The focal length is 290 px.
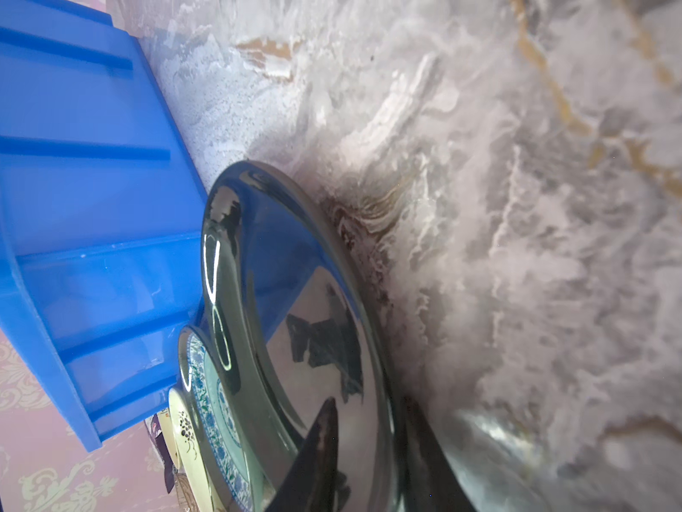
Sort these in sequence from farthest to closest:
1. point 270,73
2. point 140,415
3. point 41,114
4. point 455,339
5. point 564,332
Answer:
point 140,415 > point 41,114 > point 270,73 > point 455,339 > point 564,332

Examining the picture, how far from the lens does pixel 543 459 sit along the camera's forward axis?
65mm

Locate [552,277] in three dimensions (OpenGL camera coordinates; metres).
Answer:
(0.045, -0.004, -0.057)

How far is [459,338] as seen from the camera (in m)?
0.076

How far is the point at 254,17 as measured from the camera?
12.3cm

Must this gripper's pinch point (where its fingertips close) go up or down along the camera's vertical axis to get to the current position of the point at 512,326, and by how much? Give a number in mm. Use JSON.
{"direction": "up", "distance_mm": 33}

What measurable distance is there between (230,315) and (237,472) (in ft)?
0.549

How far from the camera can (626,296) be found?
0.158 ft

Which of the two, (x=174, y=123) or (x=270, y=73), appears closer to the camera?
(x=270, y=73)

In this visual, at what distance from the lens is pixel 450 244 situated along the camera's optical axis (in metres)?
0.073

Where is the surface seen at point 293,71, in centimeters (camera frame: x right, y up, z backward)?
(-1.7, 6.6, -11.0)

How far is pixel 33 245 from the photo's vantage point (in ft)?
0.452

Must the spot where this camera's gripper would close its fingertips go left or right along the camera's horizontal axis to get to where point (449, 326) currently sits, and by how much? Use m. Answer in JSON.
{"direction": "right", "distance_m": 0.022}

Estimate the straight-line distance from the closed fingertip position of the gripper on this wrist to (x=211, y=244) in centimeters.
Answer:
11.2

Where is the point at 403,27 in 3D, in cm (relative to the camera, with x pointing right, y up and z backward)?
(1.7, 5.6, -7.2)

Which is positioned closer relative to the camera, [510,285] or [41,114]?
[510,285]

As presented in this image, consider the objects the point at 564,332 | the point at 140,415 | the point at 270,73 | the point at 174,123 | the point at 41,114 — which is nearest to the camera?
the point at 564,332

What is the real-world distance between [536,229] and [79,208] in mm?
199

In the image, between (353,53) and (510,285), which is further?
(353,53)

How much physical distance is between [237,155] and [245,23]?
0.182 feet

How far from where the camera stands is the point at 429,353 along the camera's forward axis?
85 millimetres

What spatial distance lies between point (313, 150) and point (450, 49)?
58 mm

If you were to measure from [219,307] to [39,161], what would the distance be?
110 millimetres

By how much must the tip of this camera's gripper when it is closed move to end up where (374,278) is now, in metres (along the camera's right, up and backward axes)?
(0.003, 0.041, -0.002)

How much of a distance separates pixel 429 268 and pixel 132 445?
2.911 feet

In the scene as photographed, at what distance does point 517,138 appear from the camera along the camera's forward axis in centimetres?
5.7

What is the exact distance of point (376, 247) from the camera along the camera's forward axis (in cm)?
9.4
